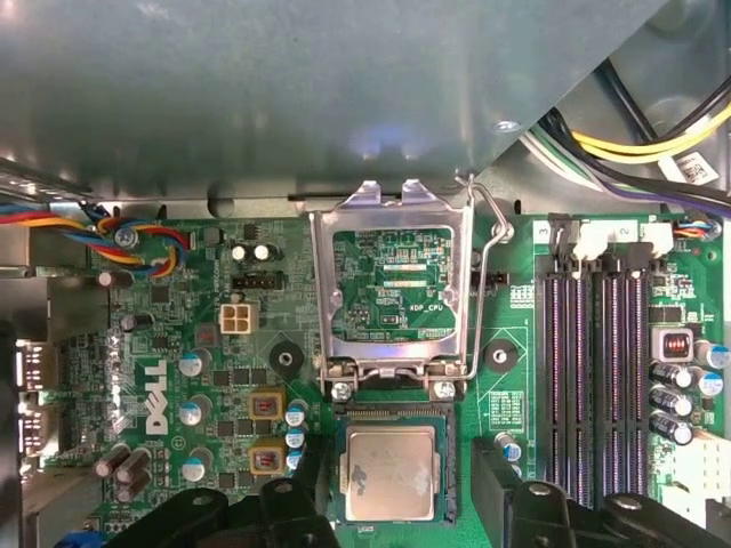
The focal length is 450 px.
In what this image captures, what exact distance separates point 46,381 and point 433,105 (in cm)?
15.7

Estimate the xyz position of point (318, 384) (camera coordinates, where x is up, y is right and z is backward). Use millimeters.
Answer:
(-36, -17, -157)

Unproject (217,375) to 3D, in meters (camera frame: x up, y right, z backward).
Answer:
(-0.033, -0.052, -0.157)

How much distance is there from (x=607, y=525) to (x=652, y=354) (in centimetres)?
7.6

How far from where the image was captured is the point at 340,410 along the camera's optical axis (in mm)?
154

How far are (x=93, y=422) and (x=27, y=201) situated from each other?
0.08 m

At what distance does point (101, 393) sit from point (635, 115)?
0.22 metres

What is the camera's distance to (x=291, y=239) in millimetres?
158

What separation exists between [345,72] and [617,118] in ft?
0.47

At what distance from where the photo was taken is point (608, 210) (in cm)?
16.6

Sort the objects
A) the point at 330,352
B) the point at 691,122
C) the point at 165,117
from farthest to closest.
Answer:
the point at 330,352 → the point at 691,122 → the point at 165,117

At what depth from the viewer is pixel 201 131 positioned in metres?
0.09

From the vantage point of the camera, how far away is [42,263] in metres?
0.14

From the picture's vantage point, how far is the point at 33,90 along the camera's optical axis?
0.228ft

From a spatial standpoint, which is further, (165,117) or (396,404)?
(396,404)

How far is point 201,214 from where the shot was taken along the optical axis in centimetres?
16.7

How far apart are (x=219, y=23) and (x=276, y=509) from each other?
0.310 feet

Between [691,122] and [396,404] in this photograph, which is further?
[396,404]

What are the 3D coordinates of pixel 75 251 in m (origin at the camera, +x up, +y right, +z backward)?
(0.010, -0.098, -0.151)

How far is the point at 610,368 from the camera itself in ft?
0.50

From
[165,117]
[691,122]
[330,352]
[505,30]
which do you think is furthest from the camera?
[330,352]

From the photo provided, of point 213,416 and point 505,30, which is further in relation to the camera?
point 213,416

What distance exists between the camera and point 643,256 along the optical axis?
13.7 cm
